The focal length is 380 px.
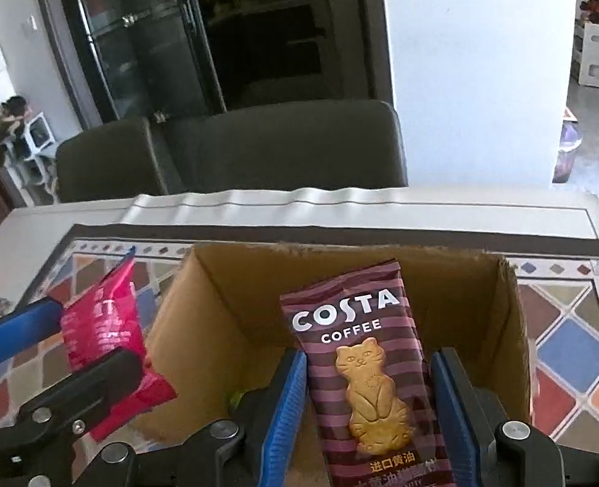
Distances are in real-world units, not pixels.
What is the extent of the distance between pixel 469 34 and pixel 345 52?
1.665ft

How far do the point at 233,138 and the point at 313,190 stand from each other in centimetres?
17.7

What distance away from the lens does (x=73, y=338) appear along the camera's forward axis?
13.4 centimetres

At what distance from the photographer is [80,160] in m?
0.850

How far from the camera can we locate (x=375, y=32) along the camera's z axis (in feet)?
3.419

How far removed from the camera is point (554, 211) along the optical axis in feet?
1.430

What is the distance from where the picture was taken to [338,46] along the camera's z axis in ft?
4.336

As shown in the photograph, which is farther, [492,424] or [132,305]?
[132,305]

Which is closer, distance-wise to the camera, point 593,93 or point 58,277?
point 58,277

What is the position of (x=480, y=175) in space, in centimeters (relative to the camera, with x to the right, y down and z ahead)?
(66.1, -25.8, 127.6)

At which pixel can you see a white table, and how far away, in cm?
(54, 218), 77.9 cm

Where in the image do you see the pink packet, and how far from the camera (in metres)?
[107,324], 0.137 metres

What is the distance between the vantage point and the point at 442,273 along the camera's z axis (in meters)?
0.235

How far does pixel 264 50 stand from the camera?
304.5 cm

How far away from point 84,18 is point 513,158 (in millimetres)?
1987

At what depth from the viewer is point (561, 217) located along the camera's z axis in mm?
425

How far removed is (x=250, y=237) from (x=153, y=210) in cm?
24.3

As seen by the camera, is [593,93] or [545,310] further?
[593,93]

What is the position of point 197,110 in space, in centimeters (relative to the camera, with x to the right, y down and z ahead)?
(-47.8, -59.2, 160.4)
